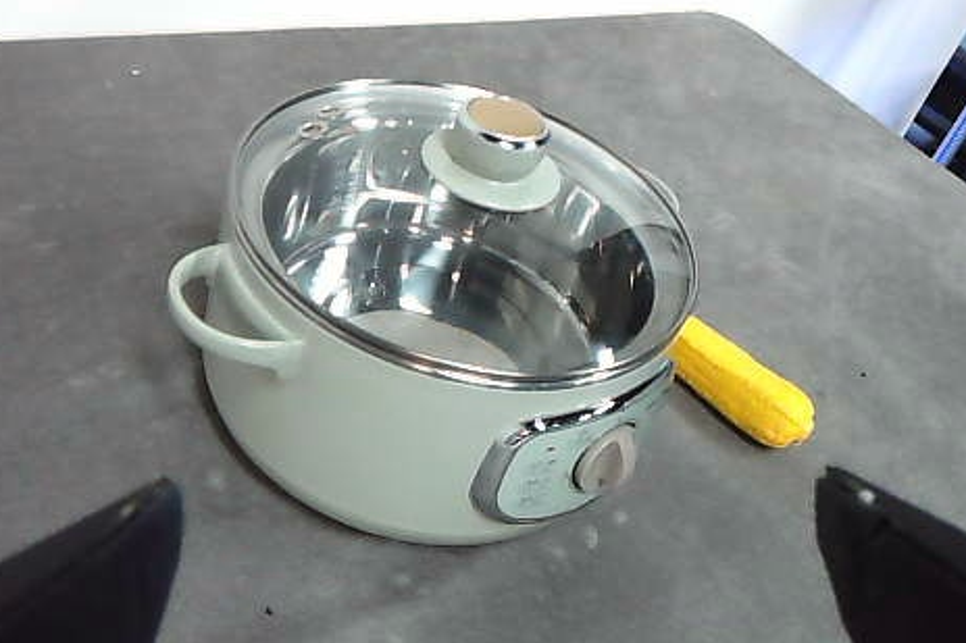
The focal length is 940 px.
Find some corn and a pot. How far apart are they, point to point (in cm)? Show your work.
Corn: pixel (742, 381), depth: about 59.6 cm
Pot: pixel (425, 417), depth: about 40.1 cm
Gap across the image: about 18.4 cm
Depth gap = 59.6 - 40.1 = 19.5 cm
Distance = sqrt(gap across the image^2 + depth gap^2) = sqrt(18.4^2 + 19.5^2) = 26.8 cm
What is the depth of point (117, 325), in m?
0.543
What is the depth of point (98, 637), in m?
0.107
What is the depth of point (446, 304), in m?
0.588
